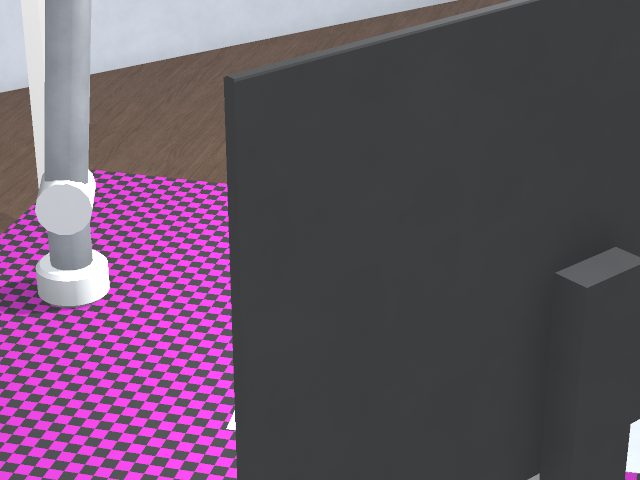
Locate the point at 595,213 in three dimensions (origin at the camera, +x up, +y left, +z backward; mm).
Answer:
(16, -165, -867)

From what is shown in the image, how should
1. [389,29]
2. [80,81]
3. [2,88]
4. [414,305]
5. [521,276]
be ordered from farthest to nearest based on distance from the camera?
1. [389,29]
2. [2,88]
3. [80,81]
4. [521,276]
5. [414,305]

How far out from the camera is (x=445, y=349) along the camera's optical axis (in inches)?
32.21

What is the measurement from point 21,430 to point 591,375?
54.1 cm

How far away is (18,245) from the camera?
1533 mm

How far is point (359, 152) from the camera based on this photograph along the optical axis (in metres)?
0.72

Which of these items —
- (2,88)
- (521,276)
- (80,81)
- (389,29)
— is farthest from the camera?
(389,29)

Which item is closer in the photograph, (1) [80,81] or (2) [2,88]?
(1) [80,81]

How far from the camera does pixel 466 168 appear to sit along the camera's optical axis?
30.60 inches

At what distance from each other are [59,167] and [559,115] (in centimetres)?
66.2

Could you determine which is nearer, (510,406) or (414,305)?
(414,305)

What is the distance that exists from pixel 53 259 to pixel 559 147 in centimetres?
70.7

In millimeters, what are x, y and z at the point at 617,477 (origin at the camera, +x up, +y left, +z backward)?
(-153, -192, -934)

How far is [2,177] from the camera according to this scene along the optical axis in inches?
129.12

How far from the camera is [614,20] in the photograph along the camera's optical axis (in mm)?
816

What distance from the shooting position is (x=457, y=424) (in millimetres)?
849

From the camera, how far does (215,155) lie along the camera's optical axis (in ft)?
11.13

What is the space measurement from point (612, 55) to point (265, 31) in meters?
3.40

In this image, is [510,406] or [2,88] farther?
[2,88]

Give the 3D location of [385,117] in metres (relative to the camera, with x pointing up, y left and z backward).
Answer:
(0.061, -0.033, -0.724)

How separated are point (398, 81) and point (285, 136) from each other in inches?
2.86

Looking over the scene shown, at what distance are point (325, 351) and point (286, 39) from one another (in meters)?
3.48

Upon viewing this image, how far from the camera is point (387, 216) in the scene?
29.53 inches
